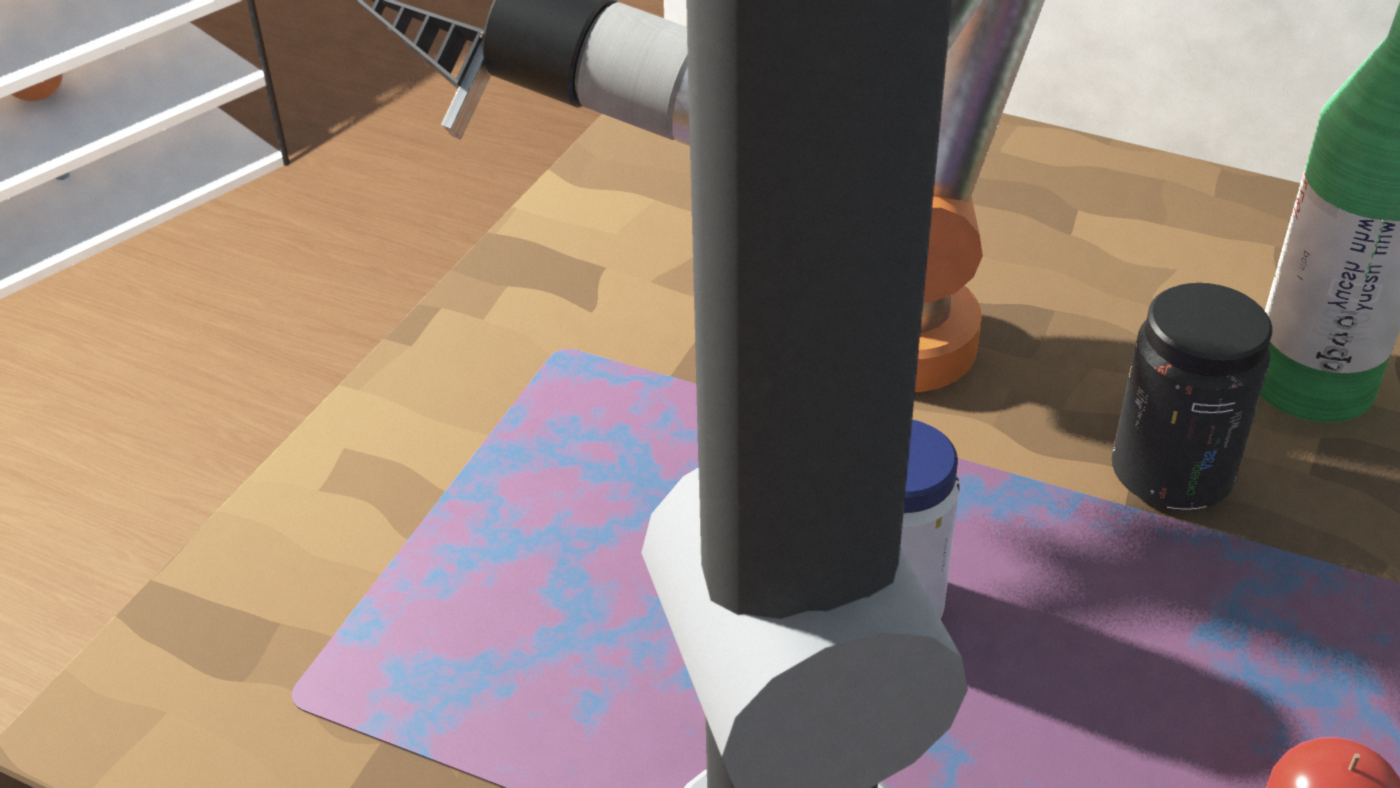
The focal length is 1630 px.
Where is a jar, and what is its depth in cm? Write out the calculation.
Pixel: (1192, 395)
Opposite edges: (1158, 505), (1221, 285)
Span in pixels = √((1221 − 1158)² + (505 − 285)²) = 229 px
True span ≈ 12.9 cm
Distance from the camera = focal length × true span ÷ span in pixels = 1630 × 12.9 ÷ 229 = 91.8 cm
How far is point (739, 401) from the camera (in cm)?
50.8
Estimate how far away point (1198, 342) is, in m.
0.86
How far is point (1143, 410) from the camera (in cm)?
90.1
